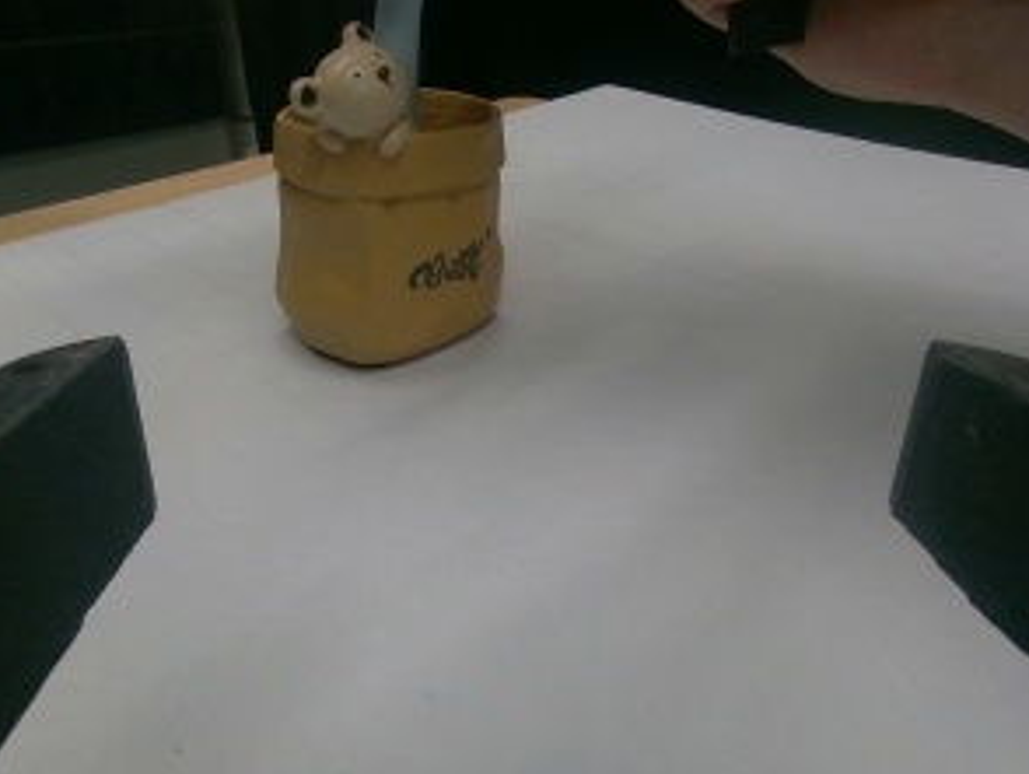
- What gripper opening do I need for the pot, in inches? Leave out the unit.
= 2.9
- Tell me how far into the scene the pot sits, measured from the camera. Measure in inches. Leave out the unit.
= 9.5
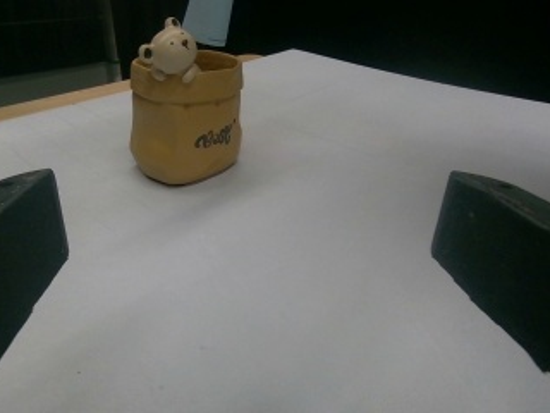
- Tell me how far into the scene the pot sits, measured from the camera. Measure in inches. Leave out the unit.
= 9.5
